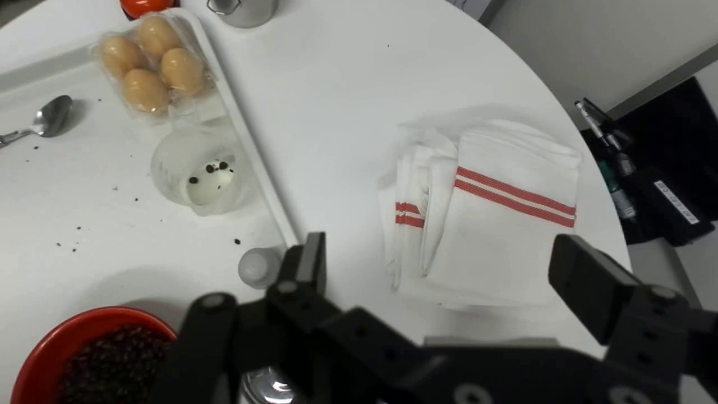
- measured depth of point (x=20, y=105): 48 cm
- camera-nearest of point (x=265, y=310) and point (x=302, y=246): point (x=265, y=310)
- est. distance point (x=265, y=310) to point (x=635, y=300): 10 cm
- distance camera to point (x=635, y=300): 11 cm
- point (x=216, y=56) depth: 51 cm
